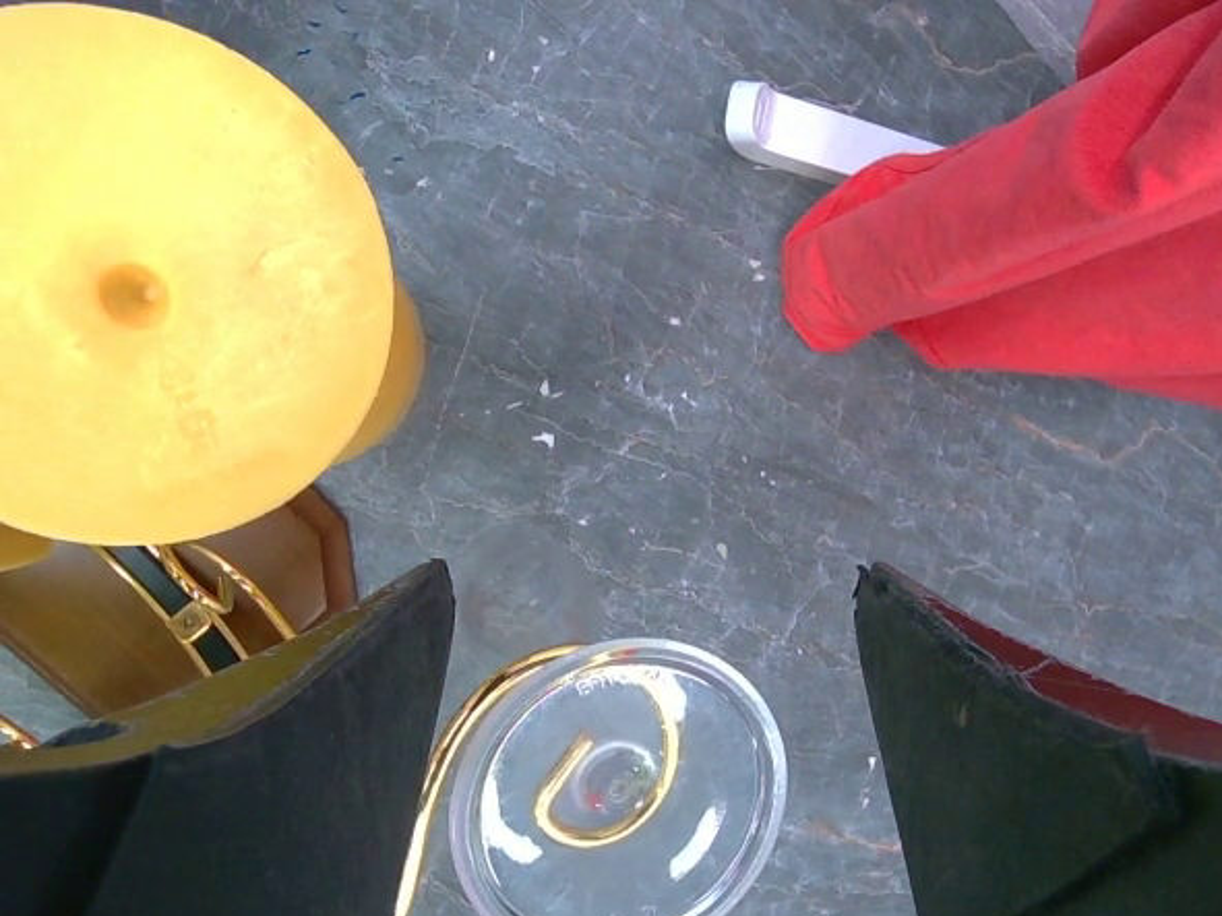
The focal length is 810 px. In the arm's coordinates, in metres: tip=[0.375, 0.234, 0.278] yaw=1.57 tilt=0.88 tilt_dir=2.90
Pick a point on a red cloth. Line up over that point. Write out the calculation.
Red cloth: pixel (1192, 197)
Where the gripper would land: (509, 508)
Offset right in the picture ≈ 0.145 m
Offset up in the picture ≈ 0.090 m
Picture right, in the arm's axes = (cos(yaw), sin(yaw)) = (cos(1.57), sin(1.57)) = (0.001, 1.000)
Picture up, in the arm's axes = (-sin(yaw), cos(yaw)) = (-1.000, 0.001)
Move = offset right * picture right + offset up * picture up = 0.145 * (0.001, 1.000) + 0.090 * (-1.000, 0.001) = (-0.090, 0.145) m
Goal = tip + move = (0.375, 0.234) + (-0.090, 0.145) = (0.285, 0.379) m
Length of the move = sqrt((-0.090)^2 + 0.145^2) = 0.171 m
Lined up already (within 0.02 m)? 0.171 >= 0.02, so no
